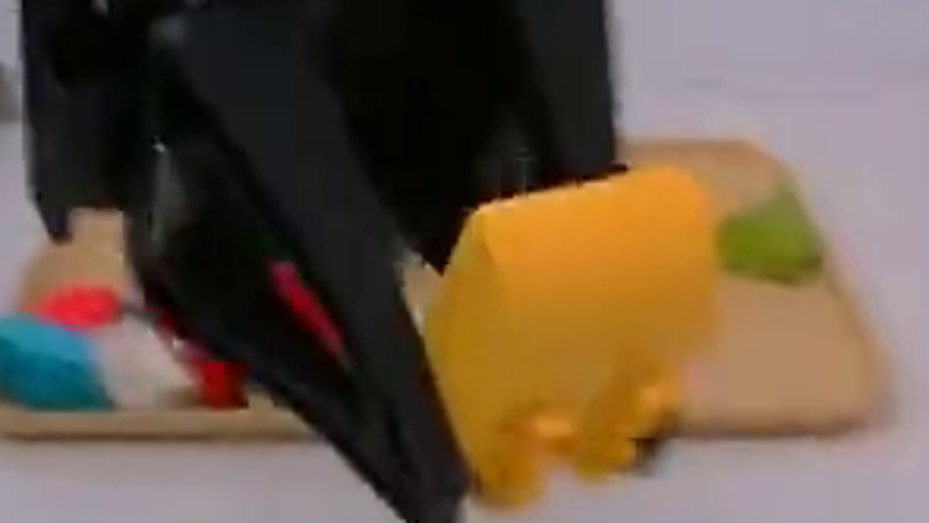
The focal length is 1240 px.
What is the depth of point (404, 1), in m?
0.196
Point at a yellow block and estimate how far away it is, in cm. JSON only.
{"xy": [568, 319], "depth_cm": 14.9}
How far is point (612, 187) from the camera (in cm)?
15.5
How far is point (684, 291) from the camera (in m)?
0.155
